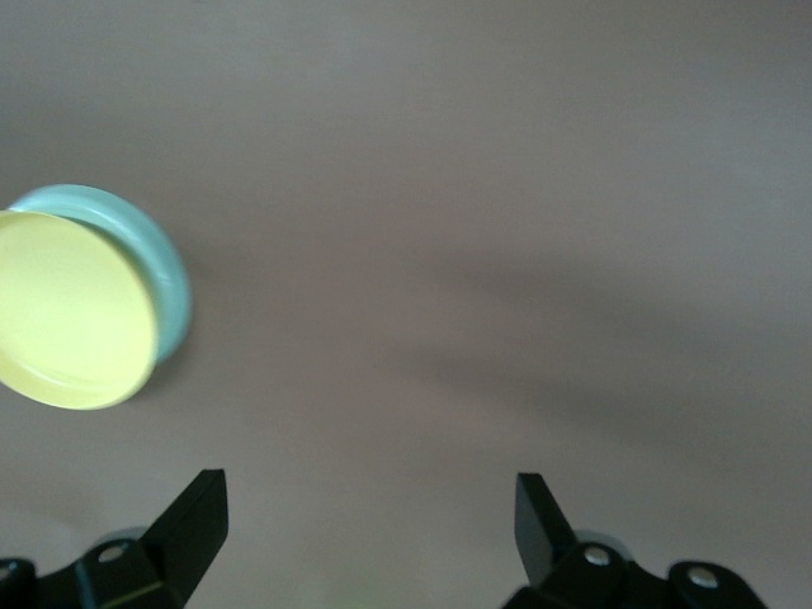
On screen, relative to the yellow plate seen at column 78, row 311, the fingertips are lower.
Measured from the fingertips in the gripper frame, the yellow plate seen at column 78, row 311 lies 27.9 cm left, 2.4 cm up and 27.4 cm forward.
